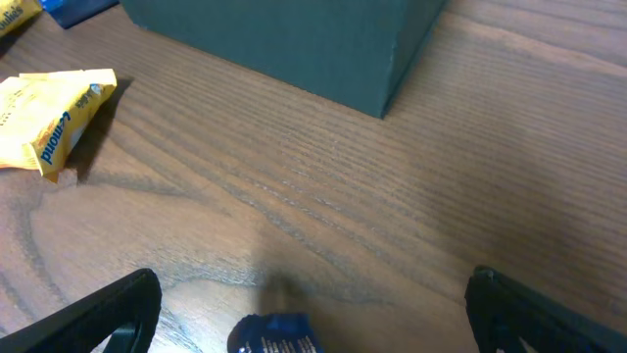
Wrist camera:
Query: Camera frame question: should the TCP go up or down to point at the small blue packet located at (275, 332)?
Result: Down
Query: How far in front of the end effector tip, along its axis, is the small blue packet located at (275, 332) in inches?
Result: Around 0.5 inches
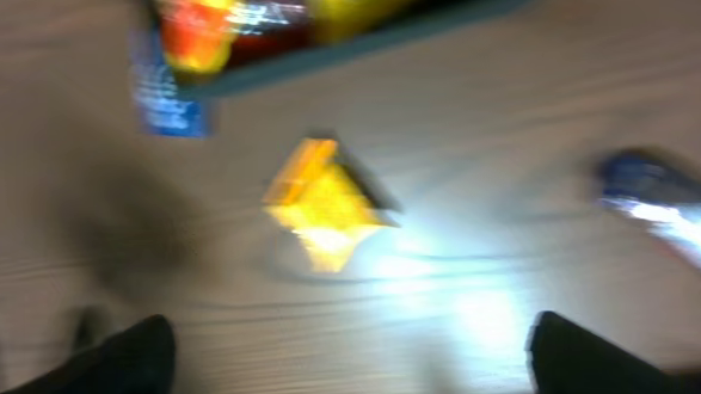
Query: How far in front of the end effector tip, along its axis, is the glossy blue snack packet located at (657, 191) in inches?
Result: Around 5.4 inches
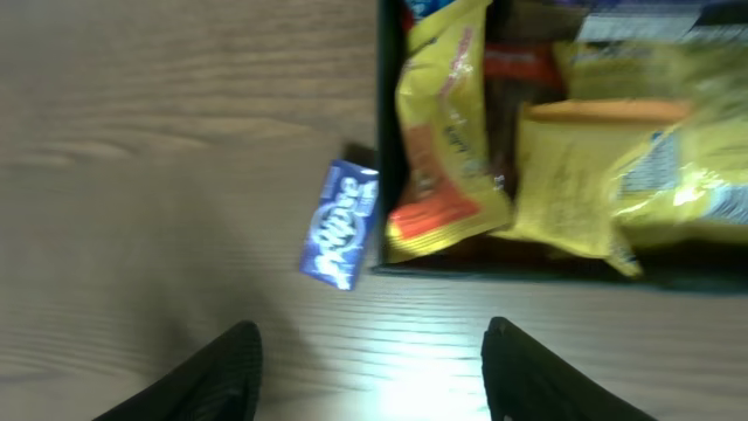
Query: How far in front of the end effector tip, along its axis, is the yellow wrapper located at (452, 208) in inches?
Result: Around 2.8 inches
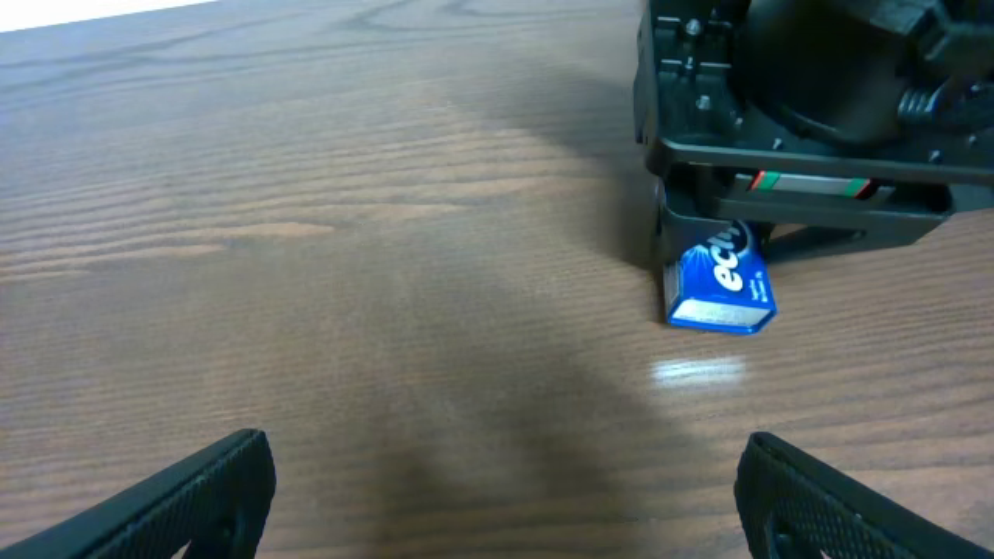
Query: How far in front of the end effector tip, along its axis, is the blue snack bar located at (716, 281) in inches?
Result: Around 4.4 inches
